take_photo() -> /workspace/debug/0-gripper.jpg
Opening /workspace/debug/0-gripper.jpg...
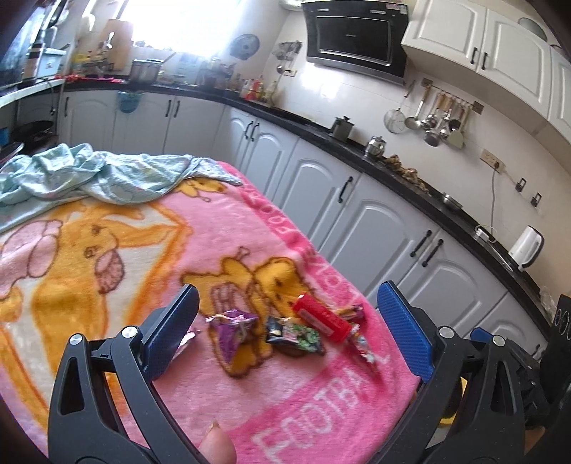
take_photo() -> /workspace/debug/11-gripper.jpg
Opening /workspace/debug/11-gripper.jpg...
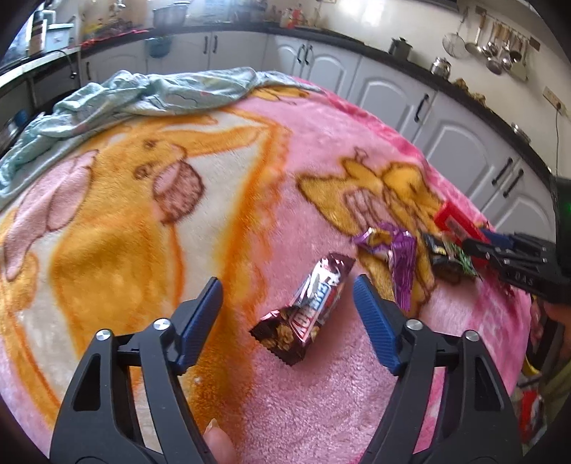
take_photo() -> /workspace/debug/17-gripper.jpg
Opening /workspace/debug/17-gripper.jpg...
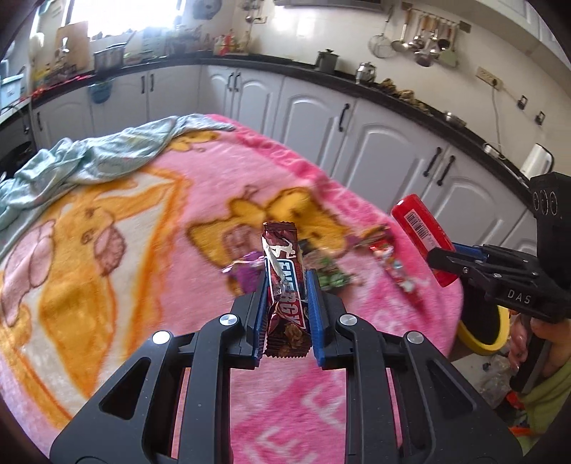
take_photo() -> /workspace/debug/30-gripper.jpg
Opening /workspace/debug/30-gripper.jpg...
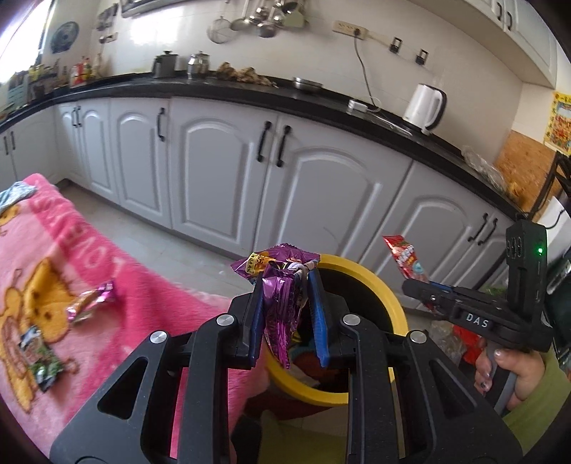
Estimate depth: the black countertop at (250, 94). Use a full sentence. Looking through the camera, the black countertop at (250, 94) is about 517 mm away.
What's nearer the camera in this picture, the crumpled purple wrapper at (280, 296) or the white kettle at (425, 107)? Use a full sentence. Of the crumpled purple wrapper at (280, 296) and the white kettle at (425, 107), the lower depth value goes to the crumpled purple wrapper.
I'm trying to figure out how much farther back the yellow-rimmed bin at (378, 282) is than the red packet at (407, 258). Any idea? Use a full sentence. The yellow-rimmed bin at (378, 282) sits deeper in the scene than the red packet at (407, 258), by 172 mm.
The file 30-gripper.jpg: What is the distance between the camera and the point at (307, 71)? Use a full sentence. The distance between the lens and the point at (307, 71) is 891 mm.
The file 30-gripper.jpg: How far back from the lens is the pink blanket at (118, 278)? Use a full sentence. Measured from the camera, the pink blanket at (118, 278) is 212 mm away.
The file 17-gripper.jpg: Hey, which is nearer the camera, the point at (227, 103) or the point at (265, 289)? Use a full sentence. Of the point at (227, 103) and the point at (265, 289), the camera is closer to the point at (265, 289).
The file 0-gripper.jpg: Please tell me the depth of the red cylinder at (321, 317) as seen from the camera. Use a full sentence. The estimated depth of the red cylinder at (321, 317) from the camera is 289 mm.
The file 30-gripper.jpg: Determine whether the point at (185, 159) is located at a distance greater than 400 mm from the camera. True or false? true
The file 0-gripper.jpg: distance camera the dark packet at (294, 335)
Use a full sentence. The estimated depth of the dark packet at (294, 335) from the camera is 262 mm.
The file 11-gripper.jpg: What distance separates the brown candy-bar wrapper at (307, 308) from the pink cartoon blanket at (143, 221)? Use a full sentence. The distance separating the brown candy-bar wrapper at (307, 308) and the pink cartoon blanket at (143, 221) is roughly 135 mm.
